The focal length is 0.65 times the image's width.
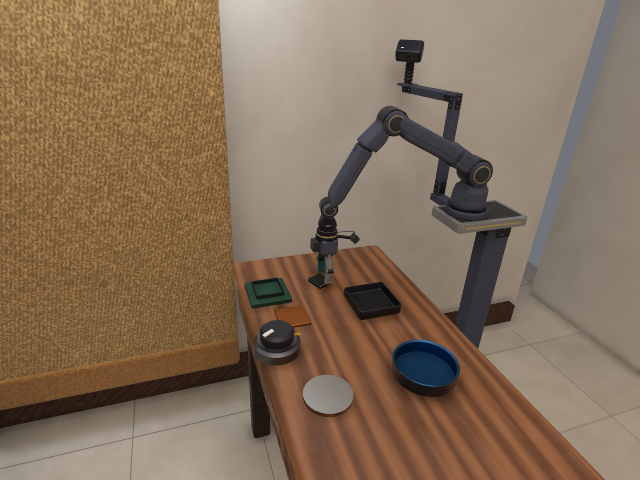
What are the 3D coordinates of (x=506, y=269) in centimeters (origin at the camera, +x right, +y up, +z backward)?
(103.9, -16.4, -236.0)

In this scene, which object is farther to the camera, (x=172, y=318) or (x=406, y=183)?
(x=406, y=183)

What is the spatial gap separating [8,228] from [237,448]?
1.128 m

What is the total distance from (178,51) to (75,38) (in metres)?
0.259

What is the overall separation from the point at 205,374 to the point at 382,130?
1.393 m

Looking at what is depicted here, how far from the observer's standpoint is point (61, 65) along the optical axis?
1.136 metres

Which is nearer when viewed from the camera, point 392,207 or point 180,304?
point 180,304

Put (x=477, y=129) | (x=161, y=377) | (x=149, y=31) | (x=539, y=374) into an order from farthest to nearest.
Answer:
1. (x=539, y=374)
2. (x=477, y=129)
3. (x=161, y=377)
4. (x=149, y=31)

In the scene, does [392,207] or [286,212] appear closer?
[286,212]

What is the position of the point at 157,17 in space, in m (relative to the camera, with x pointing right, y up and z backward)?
(-0.445, 0.609, -1.159)

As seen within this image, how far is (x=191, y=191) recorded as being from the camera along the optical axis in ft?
4.595

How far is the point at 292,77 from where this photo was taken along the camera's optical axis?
1530mm

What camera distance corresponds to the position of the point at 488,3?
1647 millimetres

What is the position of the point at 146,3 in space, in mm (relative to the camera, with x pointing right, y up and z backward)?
(-466, 635, -1137)

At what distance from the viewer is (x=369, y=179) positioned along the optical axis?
182.1 cm

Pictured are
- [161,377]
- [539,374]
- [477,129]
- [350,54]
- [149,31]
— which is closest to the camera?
[149,31]

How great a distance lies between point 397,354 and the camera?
3.376 feet

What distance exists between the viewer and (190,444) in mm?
1683

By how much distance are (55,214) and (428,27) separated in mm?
1458

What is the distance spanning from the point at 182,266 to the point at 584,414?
6.074 feet

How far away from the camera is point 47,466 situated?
157.6cm

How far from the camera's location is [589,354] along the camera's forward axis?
2259 mm

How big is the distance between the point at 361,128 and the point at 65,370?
4.713ft
